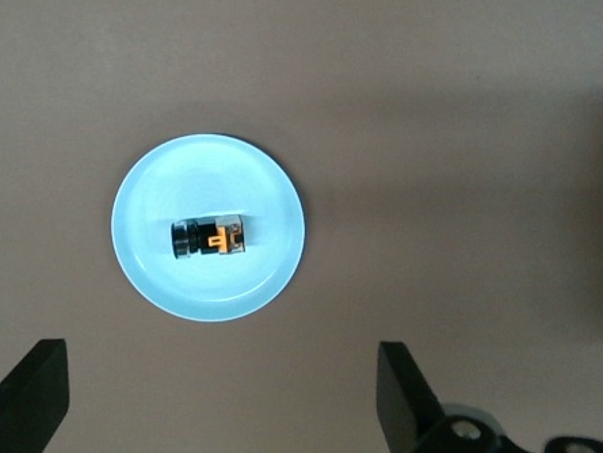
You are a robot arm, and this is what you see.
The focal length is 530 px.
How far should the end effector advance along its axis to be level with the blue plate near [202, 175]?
That'd be 34.3 cm.

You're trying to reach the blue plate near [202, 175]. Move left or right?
My answer: left.

